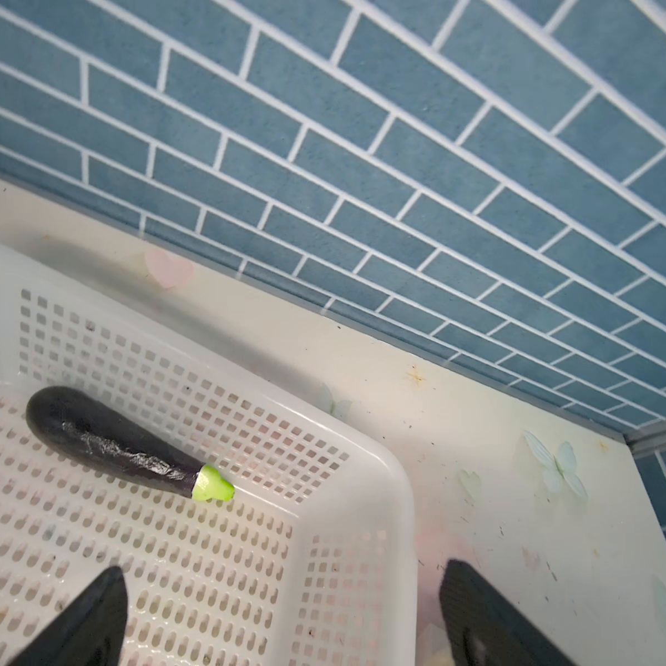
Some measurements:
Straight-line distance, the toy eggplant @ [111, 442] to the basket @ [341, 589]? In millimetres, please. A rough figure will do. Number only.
192
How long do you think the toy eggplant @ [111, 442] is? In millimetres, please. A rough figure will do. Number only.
154
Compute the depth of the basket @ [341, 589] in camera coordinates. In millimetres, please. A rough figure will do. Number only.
268
